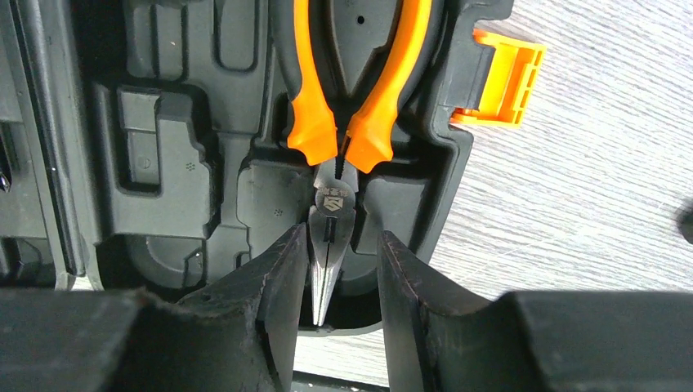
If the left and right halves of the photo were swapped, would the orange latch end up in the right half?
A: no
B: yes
A: no
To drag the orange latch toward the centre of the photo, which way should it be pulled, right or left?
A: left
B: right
A: left
